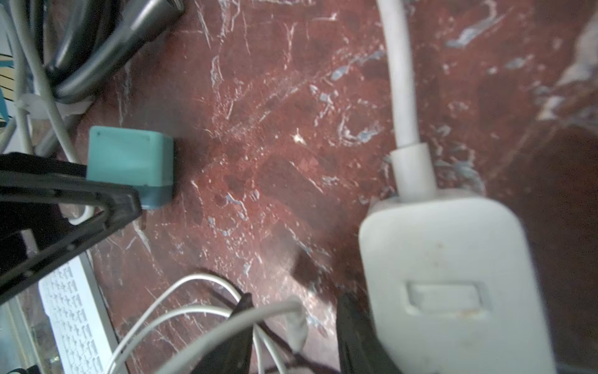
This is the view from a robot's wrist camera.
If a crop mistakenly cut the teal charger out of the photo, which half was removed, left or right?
left
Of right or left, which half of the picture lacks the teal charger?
right
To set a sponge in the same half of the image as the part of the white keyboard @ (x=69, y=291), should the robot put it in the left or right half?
left
